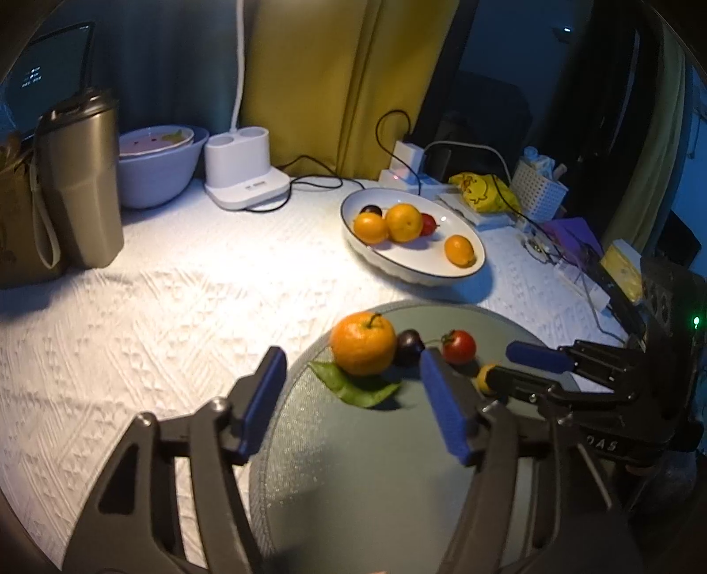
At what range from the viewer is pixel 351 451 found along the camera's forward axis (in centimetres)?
14.2

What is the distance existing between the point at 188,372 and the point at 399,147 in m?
0.415

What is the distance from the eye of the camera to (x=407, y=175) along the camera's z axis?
406 millimetres

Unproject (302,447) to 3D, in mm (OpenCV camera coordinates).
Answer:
(-30, 95, 138)

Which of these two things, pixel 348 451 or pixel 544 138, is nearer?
pixel 348 451

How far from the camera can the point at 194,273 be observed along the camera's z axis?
0.697 feet

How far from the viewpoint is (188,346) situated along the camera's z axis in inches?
6.47

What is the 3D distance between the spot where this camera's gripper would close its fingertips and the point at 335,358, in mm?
42

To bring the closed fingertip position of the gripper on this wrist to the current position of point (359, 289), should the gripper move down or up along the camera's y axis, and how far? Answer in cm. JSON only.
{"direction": "up", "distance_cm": 3.1}

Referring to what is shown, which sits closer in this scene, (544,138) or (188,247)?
(188,247)

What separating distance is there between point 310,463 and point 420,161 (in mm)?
429

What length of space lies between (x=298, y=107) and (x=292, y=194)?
0.423ft

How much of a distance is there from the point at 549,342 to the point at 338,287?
0.249 m

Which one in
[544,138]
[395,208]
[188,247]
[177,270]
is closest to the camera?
[177,270]

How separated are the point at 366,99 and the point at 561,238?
426mm

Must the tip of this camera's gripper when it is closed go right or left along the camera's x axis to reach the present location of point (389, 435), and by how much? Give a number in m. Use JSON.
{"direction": "right", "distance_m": 0.024}

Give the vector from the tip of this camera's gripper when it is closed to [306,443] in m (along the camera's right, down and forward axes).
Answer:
(-0.027, 0.059, 0.009)

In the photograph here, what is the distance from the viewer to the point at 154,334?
0.161 m

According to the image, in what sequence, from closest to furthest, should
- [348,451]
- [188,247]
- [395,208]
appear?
1. [348,451]
2. [188,247]
3. [395,208]

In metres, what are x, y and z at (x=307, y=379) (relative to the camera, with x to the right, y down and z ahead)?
(-0.030, 0.062, 0.172)

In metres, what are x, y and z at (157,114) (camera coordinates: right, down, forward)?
(-0.290, -0.255, 0.262)

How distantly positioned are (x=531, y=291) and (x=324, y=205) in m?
0.305

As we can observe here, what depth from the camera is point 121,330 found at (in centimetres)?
15.2

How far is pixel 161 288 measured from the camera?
7.50 inches

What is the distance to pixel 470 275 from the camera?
252 millimetres

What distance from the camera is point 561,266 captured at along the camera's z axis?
14.51 inches

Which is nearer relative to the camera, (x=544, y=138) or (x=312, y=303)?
(x=312, y=303)
